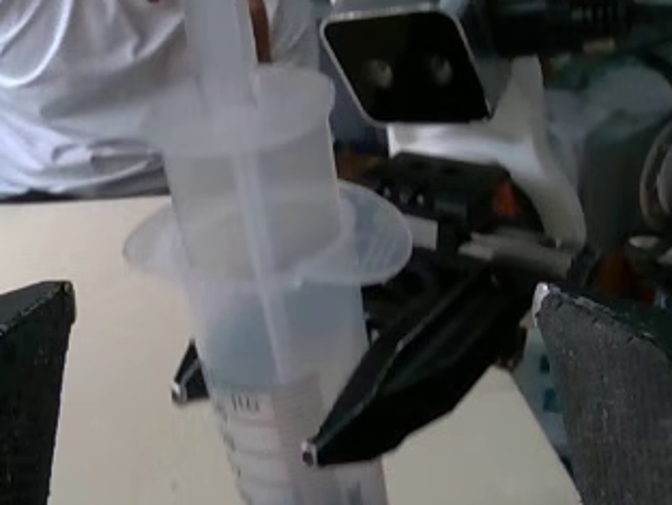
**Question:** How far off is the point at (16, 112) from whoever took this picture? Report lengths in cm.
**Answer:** 97.1

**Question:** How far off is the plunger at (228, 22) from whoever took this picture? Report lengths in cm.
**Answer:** 17.7

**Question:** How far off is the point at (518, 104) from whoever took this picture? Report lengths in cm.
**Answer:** 23.9

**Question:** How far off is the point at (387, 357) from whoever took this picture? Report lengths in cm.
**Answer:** 19.5

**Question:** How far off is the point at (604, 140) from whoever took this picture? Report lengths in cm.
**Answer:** 30.1

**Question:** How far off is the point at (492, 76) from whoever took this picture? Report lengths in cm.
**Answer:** 22.8

